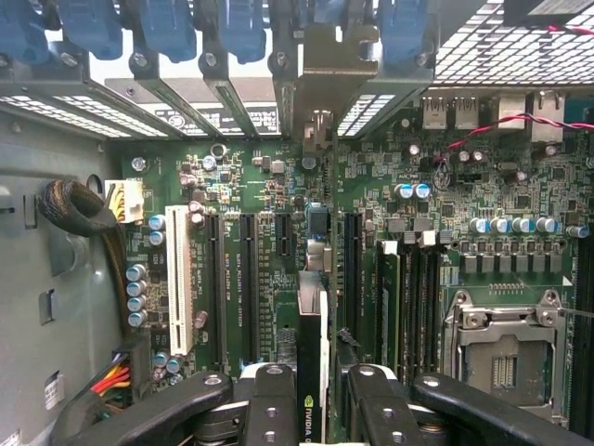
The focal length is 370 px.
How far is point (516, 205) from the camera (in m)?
0.218
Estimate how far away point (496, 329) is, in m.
0.219
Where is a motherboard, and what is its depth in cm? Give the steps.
Location: (446, 274)
Endpoints: (127, 240), (574, 279)
Span in the image = √((574 - 127)² + (279 - 240)²) = 449 px
Actual span ≈ 27.4 cm
Depth = focal length · actual span / span in the image = 370 · 27.4 / 449 = 22.6 cm
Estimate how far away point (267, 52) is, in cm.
10.3
